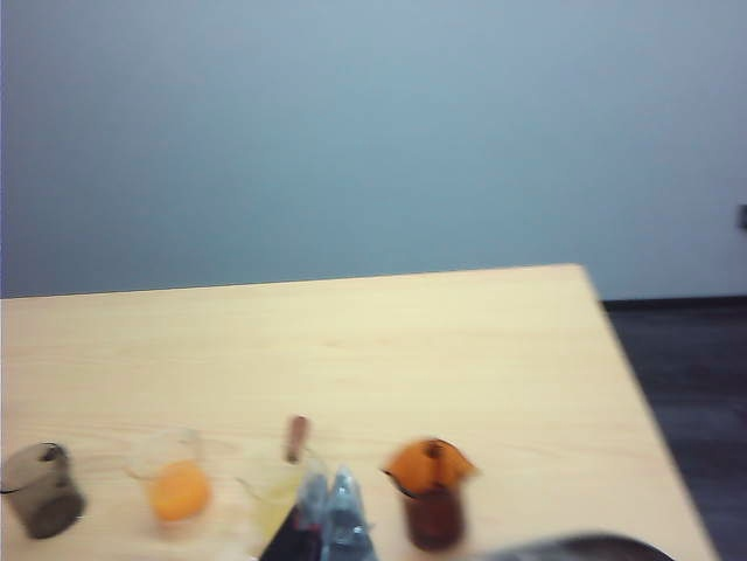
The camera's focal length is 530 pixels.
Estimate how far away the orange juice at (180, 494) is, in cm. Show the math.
Actual size ~ 4.7 cm
Edges: (170, 464), (187, 516)
Apparent size = sqrt((187 - 170)**2 + (516 - 464)**2) = 55 px
Depth = focal length * actual size / apparent size = 530 * 4.7 / 55 = 45.3 cm
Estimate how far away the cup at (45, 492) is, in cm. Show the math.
Actual size ~ 8.2 cm
Edges: (19, 450), (67, 526)
Apparent size = sqrt((67 - 19)**2 + (526 - 450)**2) = 90 px
Depth = focal length * actual size / apparent size = 530 * 8.2 / 90 = 48.3 cm
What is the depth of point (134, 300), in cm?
88.4
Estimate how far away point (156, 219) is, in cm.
195.0
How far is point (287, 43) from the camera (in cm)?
158.5
